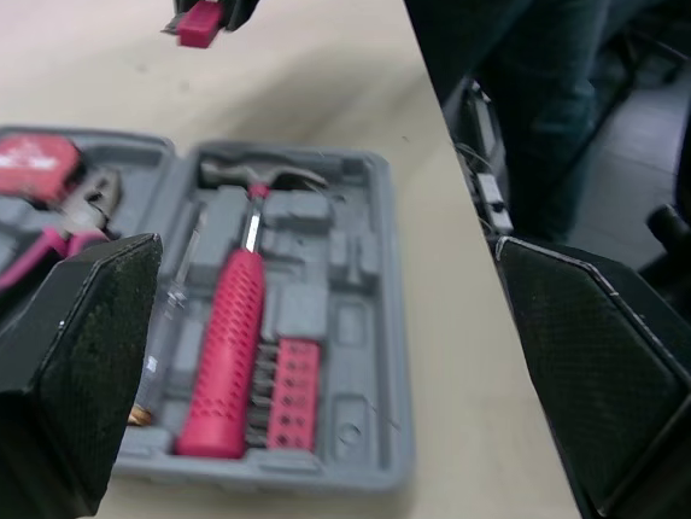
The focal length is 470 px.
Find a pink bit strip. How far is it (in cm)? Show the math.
Pixel: (292, 397)
Opposite edges: (273, 392), (317, 397)
Apparent size = sqrt((317 - 273)^2 + (397 - 392)^2) = 44 px
Physical size: about 1.7 cm
Distance from the camera = focal length * physical size / apparent size = 470 * 1.7 / 44 = 18.2 cm
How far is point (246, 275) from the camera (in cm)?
21.8
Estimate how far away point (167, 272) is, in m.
0.227
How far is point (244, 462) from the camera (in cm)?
16.0
